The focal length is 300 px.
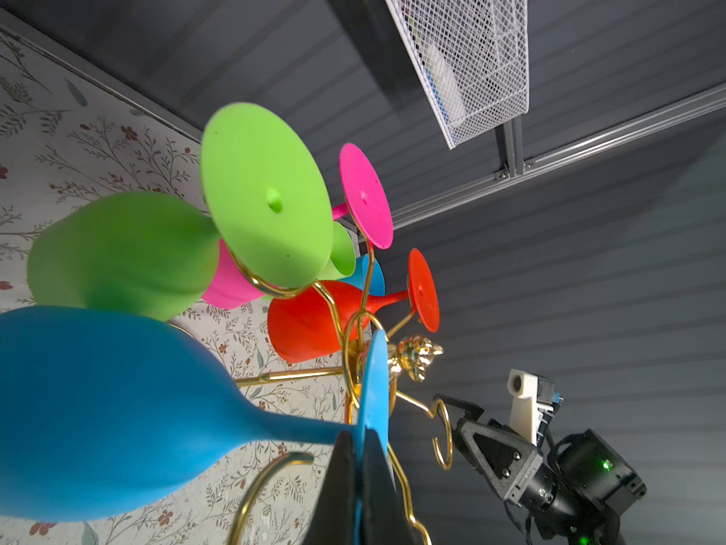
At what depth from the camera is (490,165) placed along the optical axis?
0.77 metres

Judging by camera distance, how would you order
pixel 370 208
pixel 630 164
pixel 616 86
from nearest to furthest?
pixel 370 208 → pixel 616 86 → pixel 630 164

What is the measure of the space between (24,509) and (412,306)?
0.23m

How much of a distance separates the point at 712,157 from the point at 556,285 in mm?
361

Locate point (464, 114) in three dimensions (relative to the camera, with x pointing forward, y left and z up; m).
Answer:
(0.409, -0.134, 0.196)

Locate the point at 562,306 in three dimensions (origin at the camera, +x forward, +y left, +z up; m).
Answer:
(0.704, -0.451, -0.072)

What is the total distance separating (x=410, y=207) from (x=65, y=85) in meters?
0.74

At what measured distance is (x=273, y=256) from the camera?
0.12 meters

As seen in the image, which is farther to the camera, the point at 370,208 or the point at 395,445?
the point at 395,445

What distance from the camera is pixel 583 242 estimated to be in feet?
2.31

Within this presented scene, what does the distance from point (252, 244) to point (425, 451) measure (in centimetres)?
83.5

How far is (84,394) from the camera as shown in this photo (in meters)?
0.10

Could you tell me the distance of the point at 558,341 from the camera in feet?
2.28

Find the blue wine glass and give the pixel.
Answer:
[61, 411]

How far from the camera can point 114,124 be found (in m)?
0.37

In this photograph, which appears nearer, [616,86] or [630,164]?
[616,86]

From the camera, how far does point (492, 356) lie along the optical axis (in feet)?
2.47

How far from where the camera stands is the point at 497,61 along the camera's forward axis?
34.5 centimetres
